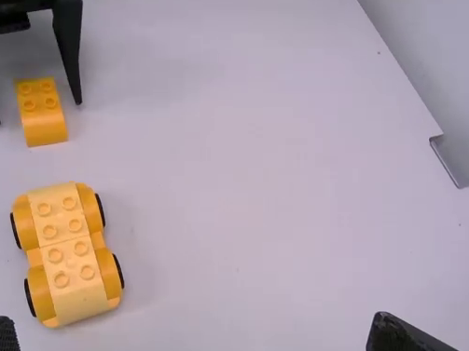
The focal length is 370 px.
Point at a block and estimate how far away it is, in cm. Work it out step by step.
Position in the image: (42, 115)
Edges: (34, 79), (47, 144)
Span in the image = √((47 - 34)² + (144 - 79)²) = 66 px
Actual span ≈ 5.3 cm
Distance from the camera = focal length · actual span / span in the image = 370 · 5.3 / 66 = 29.7 cm
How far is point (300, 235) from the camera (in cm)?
32.0
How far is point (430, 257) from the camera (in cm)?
34.5
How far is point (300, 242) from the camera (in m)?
0.318
